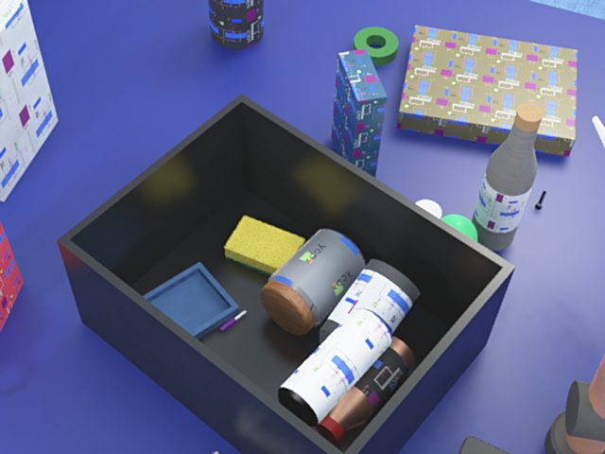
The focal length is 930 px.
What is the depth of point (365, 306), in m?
1.03
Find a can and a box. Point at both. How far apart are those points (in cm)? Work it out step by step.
Can: at (336, 366), depth ≈ 93.9 cm
Box: at (488, 88), depth ≈ 136.1 cm
Gap in the image plane ≈ 42.0 cm
Depth gap = 136.1 - 93.9 = 42.2 cm
Straight-line distance = sqrt(gap in the image plane^2 + depth gap^2) = sqrt(42.0^2 + 42.2^2) = 59.5 cm
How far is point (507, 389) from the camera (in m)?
1.10
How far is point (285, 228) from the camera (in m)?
1.24
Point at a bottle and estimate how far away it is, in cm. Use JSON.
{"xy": [368, 392], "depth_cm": 104.1}
